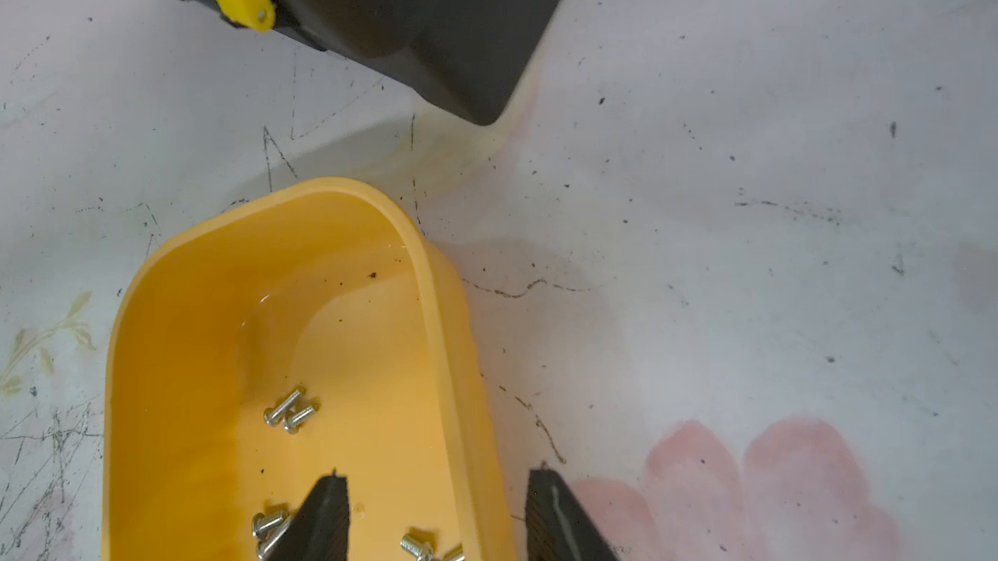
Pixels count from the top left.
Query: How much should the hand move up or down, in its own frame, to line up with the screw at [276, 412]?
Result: Down by 9.6 centimeters.
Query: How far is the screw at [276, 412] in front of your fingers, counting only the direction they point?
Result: Approximately 11.3 centimeters.
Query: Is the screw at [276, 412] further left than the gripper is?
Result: yes
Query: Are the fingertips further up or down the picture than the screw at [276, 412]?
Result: Down.
